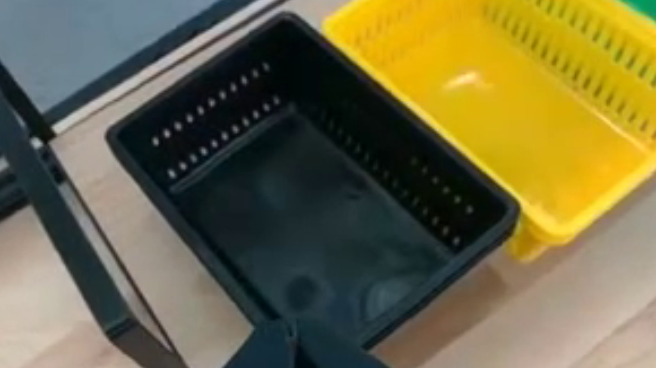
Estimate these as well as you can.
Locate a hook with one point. not in frame
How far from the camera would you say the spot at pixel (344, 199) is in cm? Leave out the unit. 39.8
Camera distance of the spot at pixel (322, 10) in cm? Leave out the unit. 49.3
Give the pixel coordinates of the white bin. not found
